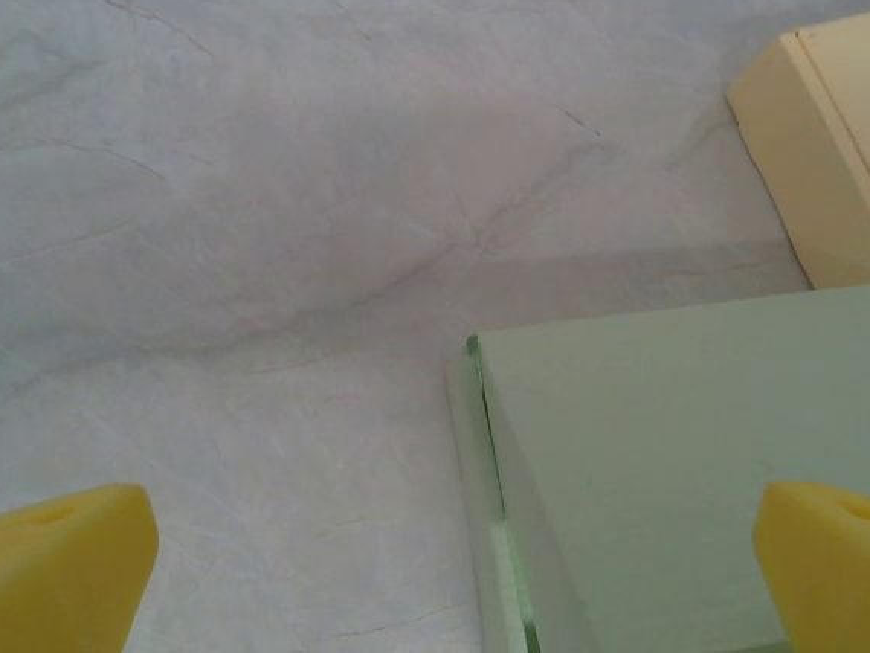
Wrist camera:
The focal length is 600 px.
the tan box at column 840, row 107 z-depth - 0.209m.
left/right shift for the tan box at column 840, row 107 - Right by 0.137m.
